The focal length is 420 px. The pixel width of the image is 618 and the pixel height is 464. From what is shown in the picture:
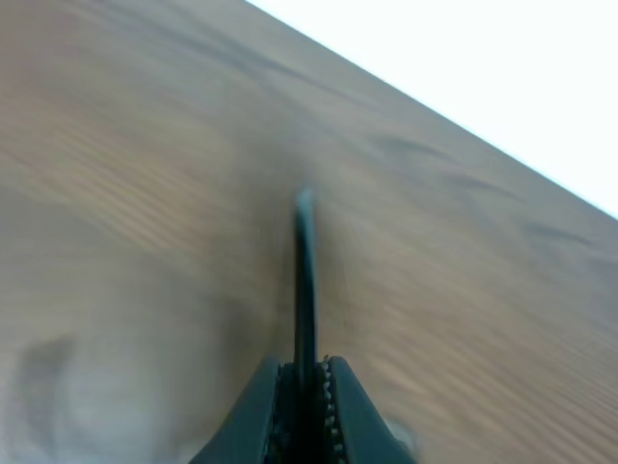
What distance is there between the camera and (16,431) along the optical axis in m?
0.26

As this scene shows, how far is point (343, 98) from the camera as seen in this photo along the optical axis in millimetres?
502

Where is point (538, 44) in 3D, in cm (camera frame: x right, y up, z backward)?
(23.8, 19.4, -43.2)

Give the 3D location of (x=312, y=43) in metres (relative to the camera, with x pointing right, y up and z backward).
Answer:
(0.004, 0.239, -0.529)

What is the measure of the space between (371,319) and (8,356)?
281 mm

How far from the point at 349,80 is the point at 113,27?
0.892 ft

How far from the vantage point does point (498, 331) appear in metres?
0.42

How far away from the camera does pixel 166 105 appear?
41.5cm

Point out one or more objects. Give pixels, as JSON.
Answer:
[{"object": "black cable", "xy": [307, 284]}]

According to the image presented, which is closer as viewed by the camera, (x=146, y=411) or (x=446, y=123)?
(x=146, y=411)

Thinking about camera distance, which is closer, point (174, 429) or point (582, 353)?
point (174, 429)

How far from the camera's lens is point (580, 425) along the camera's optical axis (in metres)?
0.41

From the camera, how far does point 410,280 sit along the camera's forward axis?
1.366ft

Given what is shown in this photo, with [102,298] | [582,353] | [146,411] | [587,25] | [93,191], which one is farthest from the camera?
[582,353]

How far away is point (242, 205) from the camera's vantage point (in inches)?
15.45

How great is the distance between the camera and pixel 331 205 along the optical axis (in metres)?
0.43

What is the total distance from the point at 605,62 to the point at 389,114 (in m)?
0.22

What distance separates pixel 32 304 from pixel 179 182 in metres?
0.15
